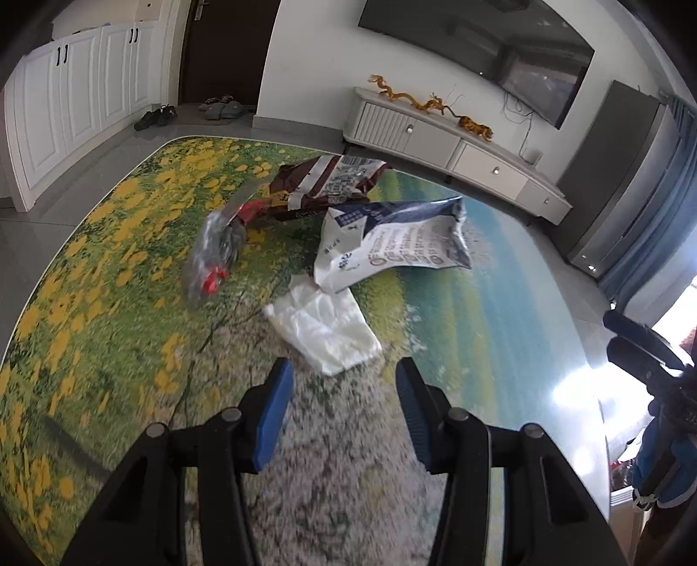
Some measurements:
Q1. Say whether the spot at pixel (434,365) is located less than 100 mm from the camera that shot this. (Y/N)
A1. N

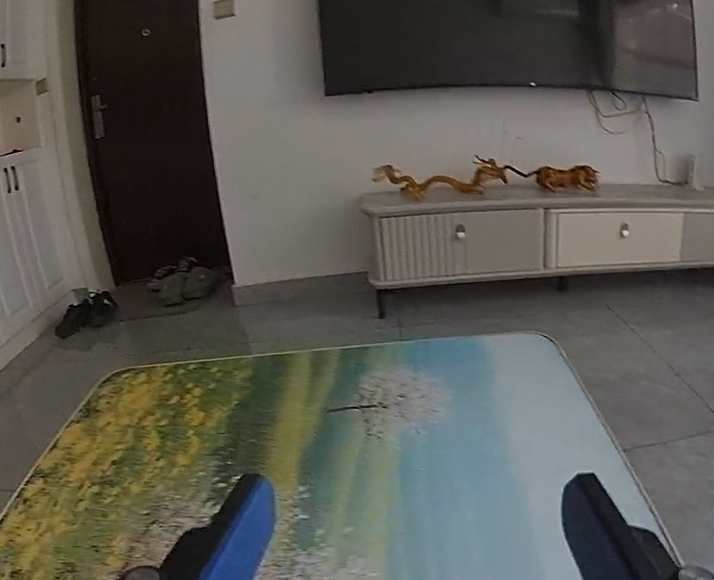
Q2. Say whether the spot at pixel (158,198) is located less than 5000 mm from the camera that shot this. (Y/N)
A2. Y

